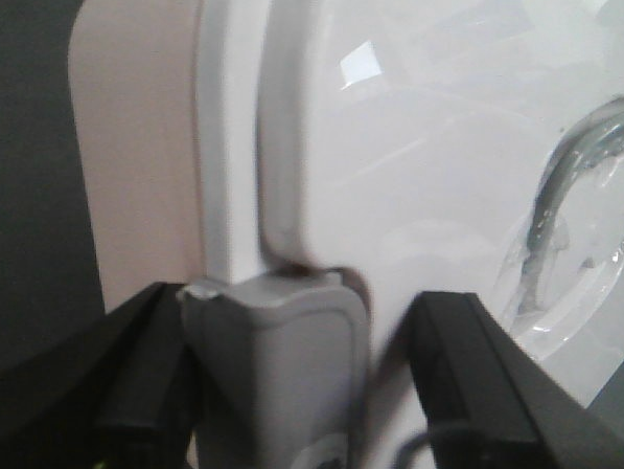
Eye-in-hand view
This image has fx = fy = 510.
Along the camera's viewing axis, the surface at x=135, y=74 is ninety millimetres out.
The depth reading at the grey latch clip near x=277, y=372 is eighty-seven millimetres.
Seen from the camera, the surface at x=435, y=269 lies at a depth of one hundred eighteen millimetres.
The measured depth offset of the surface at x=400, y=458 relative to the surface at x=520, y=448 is sixty-nine millimetres.
